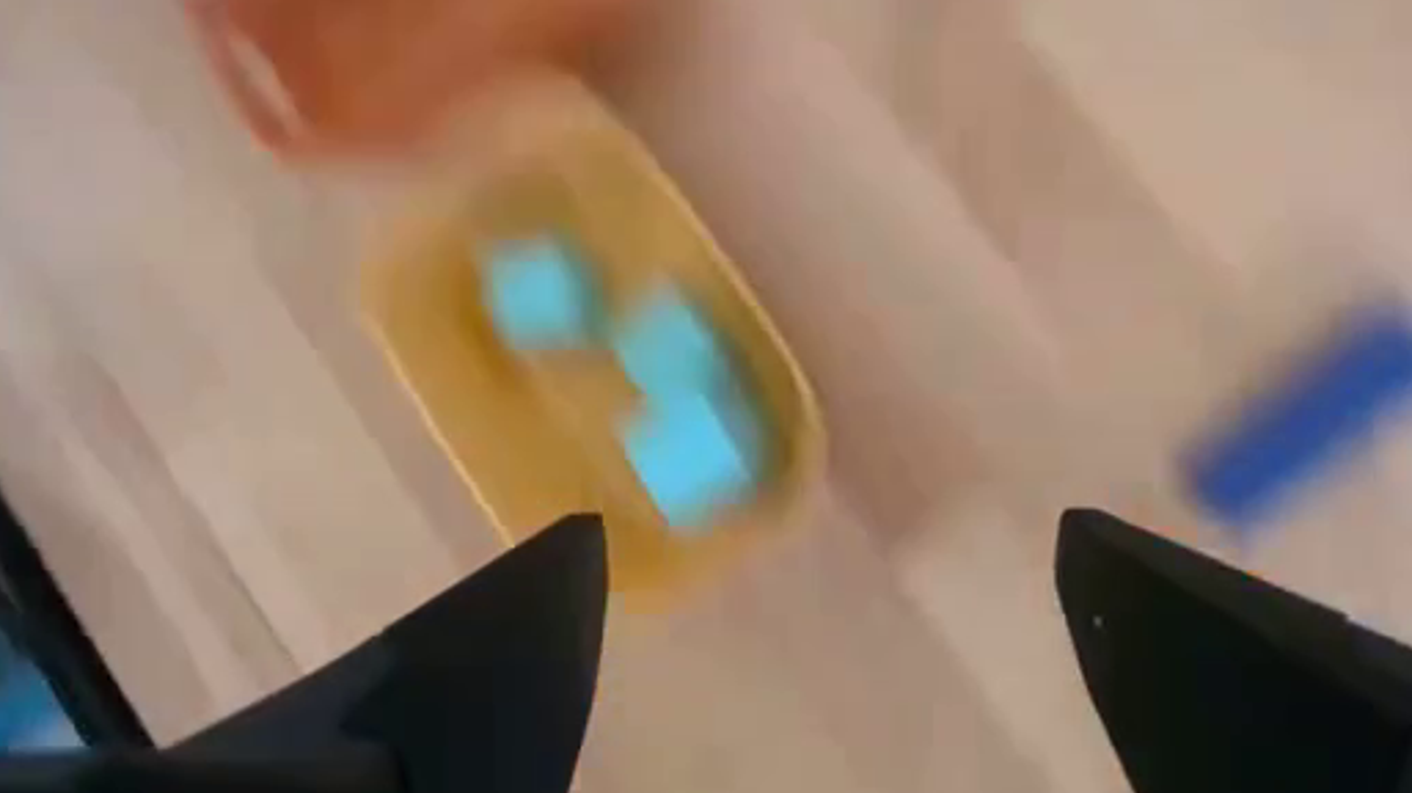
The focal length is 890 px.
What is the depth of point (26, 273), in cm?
41.9
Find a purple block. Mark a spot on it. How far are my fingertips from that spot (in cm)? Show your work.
Where the fingertips would meet: at (839, 546), depth ≈ 10.9 cm
Purple block: at (1314, 414), depth ≈ 22.4 cm
Forward = object depth − fingertip depth = 22.4 − 10.9 = 11.5 cm
Right of the fingertips ≈ 13.2 cm
Down from the fingertips ≈ -1.3 cm
Total distance = √(forward² + right² + down²) = √(11.5² + 13.2² + (-1.3)²) = 17.6 cm
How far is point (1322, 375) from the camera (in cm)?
22.3
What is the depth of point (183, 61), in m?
0.388
